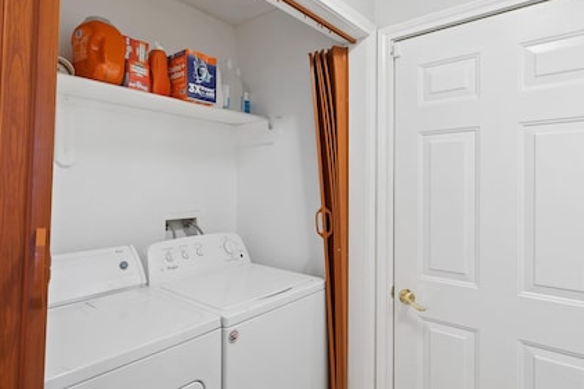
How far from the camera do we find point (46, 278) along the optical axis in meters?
0.69

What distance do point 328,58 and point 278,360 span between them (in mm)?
1470

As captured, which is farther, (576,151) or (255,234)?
(255,234)

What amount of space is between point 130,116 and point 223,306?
45.7 inches

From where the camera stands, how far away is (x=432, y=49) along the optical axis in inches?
67.5

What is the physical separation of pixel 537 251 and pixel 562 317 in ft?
0.84

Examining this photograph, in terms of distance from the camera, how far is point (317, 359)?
6.03 ft

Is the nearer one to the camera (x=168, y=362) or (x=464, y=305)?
(x=168, y=362)

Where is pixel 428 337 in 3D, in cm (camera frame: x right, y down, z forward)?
(62, 66, 178)

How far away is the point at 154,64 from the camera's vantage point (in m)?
1.69

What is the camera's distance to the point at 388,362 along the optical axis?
1869 mm

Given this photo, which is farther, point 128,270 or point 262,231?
point 262,231

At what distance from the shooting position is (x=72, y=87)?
1438mm

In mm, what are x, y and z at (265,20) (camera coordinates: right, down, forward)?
(-192, -1165, 2336)

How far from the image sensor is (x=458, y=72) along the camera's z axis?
166cm

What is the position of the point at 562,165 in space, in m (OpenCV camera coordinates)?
(1.01, -0.11, 1.48)

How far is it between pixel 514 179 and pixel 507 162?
0.24 ft

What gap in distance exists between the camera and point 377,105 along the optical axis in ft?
5.99

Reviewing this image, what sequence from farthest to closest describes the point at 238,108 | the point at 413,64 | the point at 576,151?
the point at 238,108 → the point at 413,64 → the point at 576,151

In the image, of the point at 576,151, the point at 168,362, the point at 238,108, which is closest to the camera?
the point at 168,362

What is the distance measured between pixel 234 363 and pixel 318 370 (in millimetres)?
673

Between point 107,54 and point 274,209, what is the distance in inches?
51.1

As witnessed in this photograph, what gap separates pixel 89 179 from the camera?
5.58 feet
